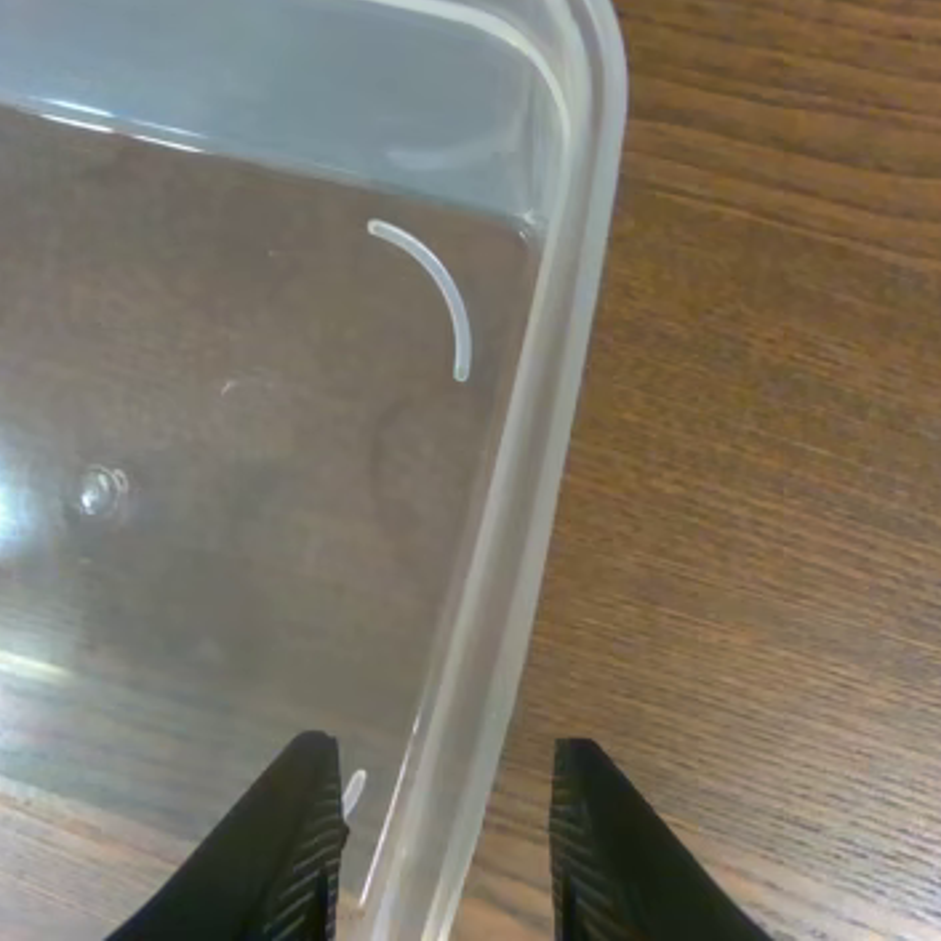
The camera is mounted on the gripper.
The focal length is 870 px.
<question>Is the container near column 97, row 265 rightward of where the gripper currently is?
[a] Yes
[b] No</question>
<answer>[b]</answer>
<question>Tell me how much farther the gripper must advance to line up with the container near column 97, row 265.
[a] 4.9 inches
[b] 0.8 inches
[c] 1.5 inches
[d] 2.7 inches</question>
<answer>[a]</answer>
